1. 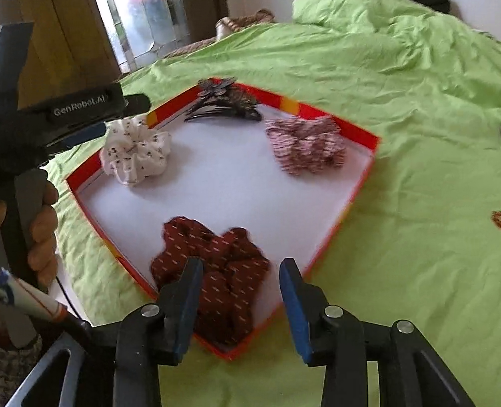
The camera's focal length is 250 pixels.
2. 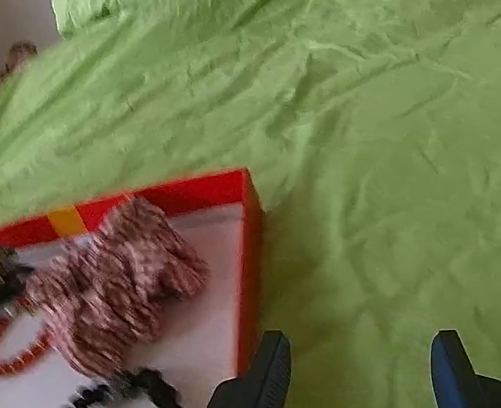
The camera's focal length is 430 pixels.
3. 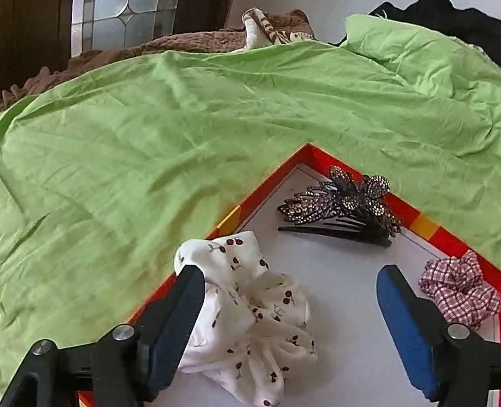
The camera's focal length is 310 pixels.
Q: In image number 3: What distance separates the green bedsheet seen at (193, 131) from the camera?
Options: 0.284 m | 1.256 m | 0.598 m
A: 0.284 m
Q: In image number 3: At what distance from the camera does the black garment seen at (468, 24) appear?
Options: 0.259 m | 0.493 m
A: 0.493 m
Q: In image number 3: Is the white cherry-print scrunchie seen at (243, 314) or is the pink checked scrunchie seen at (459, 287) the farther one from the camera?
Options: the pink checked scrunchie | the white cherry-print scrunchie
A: the pink checked scrunchie
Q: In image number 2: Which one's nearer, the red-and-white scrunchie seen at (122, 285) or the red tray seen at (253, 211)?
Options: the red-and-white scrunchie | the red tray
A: the red-and-white scrunchie
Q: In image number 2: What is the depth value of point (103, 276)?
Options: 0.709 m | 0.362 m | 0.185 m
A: 0.185 m
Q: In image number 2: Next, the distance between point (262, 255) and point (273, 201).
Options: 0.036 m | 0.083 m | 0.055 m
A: 0.036 m
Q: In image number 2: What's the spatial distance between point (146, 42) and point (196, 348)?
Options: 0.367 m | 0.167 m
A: 0.367 m
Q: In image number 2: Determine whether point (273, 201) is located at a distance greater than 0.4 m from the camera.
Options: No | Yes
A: No
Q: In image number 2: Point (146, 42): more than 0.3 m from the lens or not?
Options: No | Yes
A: Yes
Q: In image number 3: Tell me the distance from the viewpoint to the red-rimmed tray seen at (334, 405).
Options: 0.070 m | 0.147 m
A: 0.147 m
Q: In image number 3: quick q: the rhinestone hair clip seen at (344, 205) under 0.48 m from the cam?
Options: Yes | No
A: Yes
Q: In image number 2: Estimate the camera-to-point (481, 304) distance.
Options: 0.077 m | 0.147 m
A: 0.147 m
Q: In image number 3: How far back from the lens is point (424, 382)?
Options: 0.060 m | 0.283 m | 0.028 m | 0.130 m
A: 0.060 m
